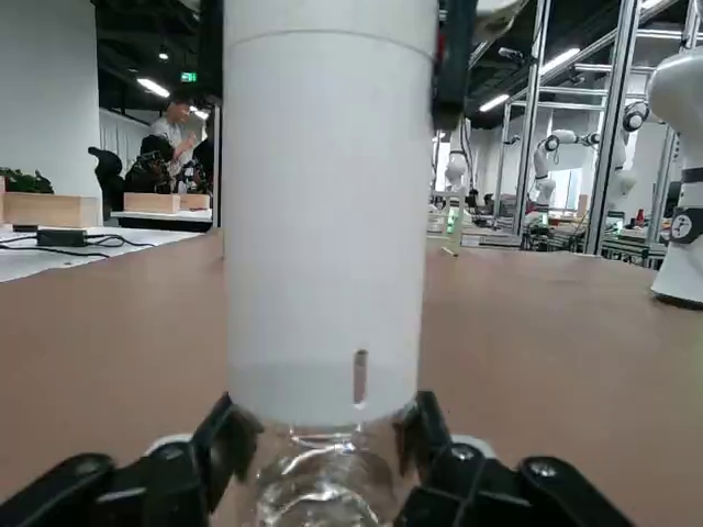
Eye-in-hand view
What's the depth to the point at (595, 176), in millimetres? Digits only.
1388
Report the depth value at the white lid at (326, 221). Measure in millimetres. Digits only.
106
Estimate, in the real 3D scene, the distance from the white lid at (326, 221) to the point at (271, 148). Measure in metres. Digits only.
0.022
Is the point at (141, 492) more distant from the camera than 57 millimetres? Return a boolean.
True
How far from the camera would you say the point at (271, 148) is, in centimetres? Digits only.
10.5
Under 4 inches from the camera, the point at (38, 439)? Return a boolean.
False
